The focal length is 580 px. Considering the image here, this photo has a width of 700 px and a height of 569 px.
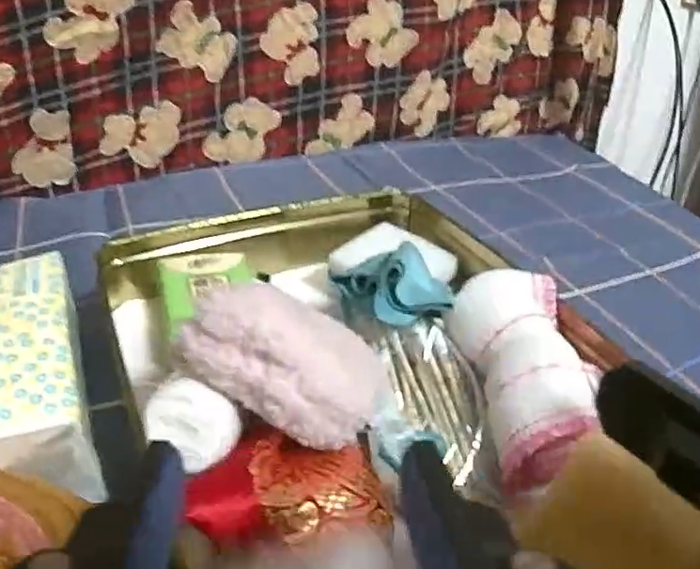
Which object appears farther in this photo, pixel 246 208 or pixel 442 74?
pixel 442 74

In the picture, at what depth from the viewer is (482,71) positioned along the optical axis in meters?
0.609

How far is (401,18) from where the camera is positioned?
0.532 meters

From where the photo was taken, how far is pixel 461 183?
0.526m

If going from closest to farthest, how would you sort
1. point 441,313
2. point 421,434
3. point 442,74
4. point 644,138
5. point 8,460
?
point 8,460
point 421,434
point 441,313
point 442,74
point 644,138

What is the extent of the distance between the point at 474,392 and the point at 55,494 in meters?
0.165

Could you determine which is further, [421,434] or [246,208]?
[246,208]

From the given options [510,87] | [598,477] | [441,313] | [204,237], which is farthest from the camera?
[510,87]

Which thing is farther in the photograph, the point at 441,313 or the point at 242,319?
the point at 441,313

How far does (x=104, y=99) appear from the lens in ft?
1.448

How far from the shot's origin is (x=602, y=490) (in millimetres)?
148

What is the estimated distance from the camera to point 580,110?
0.668 metres

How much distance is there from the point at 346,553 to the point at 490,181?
43.2cm

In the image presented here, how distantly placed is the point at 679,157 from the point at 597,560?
2.719ft

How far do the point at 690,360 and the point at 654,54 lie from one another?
613 mm

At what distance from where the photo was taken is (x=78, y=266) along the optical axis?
1.171ft

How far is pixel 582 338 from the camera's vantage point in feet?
0.821

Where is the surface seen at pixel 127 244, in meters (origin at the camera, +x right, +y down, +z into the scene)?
(-0.115, -0.021, 0.283)

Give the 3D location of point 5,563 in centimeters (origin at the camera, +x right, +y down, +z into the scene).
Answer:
(-9.5, 7.8, 12.6)

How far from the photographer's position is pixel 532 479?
0.652 ft

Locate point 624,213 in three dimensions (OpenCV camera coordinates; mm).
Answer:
(262, -68, 501)

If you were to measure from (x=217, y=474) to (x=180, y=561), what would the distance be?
1.26 inches

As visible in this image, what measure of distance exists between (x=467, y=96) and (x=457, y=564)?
1.998 ft
